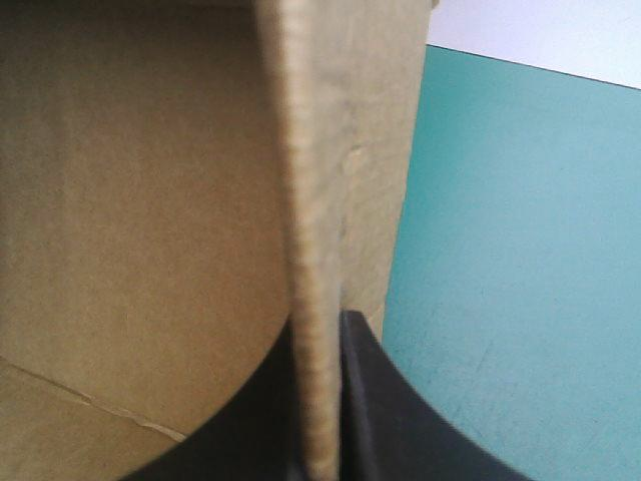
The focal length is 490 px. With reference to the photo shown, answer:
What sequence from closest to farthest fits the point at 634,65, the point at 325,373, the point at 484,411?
the point at 325,373, the point at 484,411, the point at 634,65

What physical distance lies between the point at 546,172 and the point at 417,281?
156 millimetres

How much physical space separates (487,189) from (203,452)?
1.360ft

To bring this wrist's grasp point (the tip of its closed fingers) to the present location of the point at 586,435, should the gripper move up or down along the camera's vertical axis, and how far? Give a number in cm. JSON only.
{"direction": "down", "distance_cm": 11.4}

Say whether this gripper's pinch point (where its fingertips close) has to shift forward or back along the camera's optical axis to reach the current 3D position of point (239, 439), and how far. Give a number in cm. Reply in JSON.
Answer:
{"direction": "back", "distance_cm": 5.4}

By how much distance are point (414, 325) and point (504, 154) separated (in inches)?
7.29

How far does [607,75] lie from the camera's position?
1.598 ft

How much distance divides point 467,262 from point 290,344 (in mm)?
335

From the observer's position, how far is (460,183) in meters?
0.448

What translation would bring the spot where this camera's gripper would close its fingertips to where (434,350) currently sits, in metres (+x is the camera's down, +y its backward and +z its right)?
(0.069, -0.254, 0.085)

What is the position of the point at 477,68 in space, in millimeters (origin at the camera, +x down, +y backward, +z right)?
(-154, -516, 163)

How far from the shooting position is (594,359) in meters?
0.357

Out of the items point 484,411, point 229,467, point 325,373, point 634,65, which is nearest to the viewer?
point 229,467

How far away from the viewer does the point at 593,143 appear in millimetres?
451

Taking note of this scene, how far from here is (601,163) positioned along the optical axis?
17.27 inches

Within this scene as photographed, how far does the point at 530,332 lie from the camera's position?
0.373 metres

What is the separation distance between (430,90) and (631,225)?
0.727ft

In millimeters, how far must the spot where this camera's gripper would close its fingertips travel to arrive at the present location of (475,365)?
280

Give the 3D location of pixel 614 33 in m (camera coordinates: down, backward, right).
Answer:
(-0.186, -0.506, 0.299)

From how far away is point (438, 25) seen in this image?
1.806 feet

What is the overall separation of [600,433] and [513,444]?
58 millimetres

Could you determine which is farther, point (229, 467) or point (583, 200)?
point (583, 200)

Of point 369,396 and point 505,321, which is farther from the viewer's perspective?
point 505,321

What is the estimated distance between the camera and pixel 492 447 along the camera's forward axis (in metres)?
0.339

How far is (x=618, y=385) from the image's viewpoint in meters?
0.346

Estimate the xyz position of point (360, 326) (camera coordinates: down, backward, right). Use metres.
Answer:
(0.024, -0.109, 0.009)

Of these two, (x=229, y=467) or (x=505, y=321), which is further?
(x=505, y=321)
